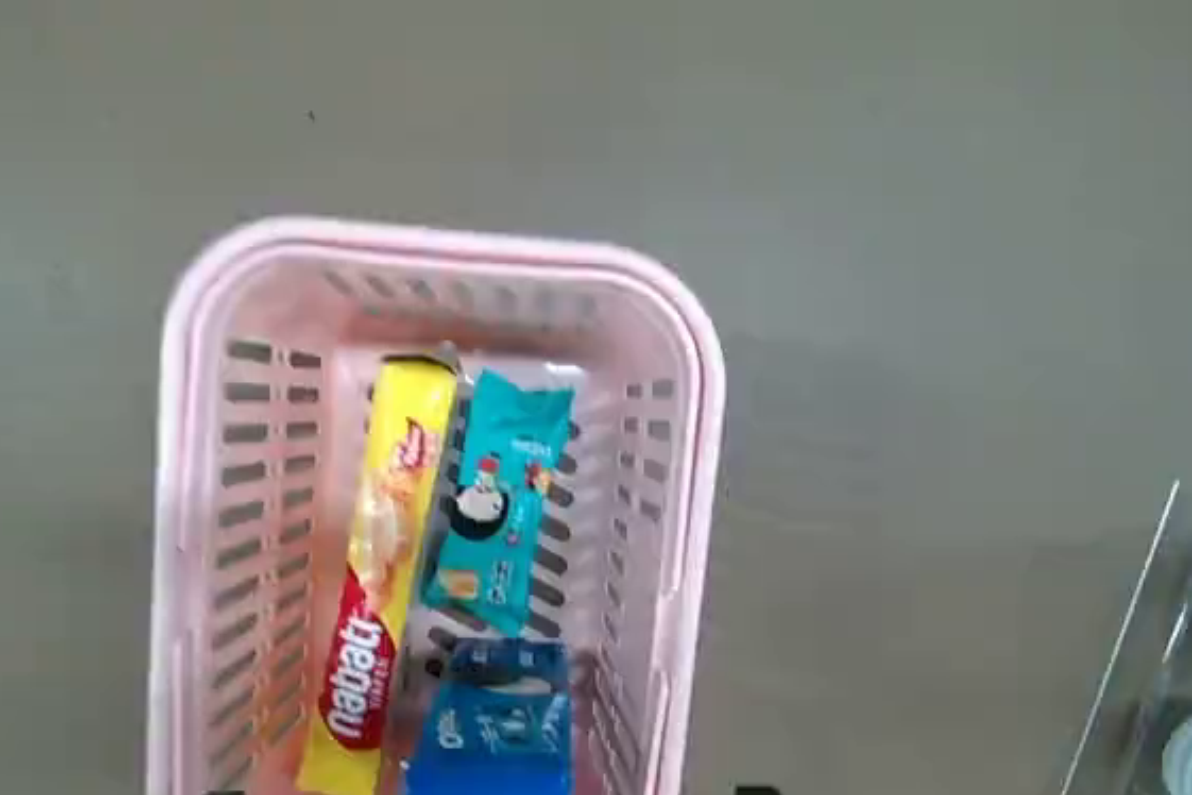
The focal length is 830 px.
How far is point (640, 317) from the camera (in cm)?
30.9
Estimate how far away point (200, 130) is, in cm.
42.2
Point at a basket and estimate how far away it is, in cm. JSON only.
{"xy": [205, 481], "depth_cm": 30.5}
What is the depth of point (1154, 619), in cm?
45.6
